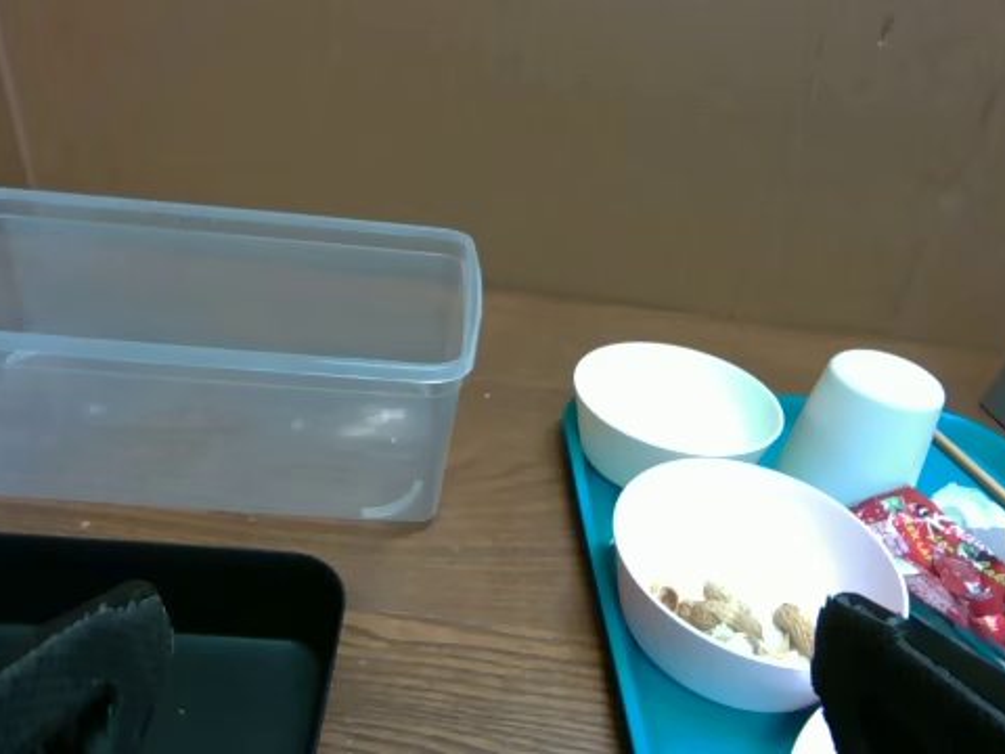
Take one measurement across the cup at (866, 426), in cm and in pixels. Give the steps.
Actual size ~ 6.5 cm
Edges: (809, 398), (925, 456)
Apparent size = sqrt((925 - 809)**2 + (456 - 398)**2) = 130 px
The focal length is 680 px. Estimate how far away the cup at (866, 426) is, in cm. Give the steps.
Distance from the camera = focal length * actual size / apparent size = 680 * 6.5 / 130 = 34.0 cm
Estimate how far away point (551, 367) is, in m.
0.506
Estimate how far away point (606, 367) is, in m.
0.423
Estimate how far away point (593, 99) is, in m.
0.538
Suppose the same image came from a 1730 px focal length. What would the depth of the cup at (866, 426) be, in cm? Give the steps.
Distance from the camera = focal length * actual size / apparent size = 1730 * 6.5 / 130 = 86.5 cm
